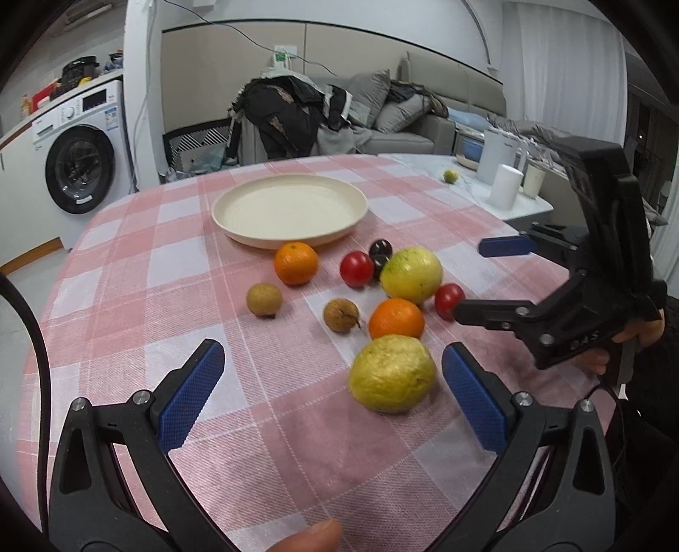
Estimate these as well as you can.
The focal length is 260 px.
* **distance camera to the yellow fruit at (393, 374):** 12 centimetres
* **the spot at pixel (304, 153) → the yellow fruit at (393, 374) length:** 110 centimetres
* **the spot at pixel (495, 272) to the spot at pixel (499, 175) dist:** 50 centimetres
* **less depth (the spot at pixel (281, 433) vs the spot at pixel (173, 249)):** the spot at pixel (281, 433)
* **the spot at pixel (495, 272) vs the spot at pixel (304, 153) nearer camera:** the spot at pixel (495, 272)
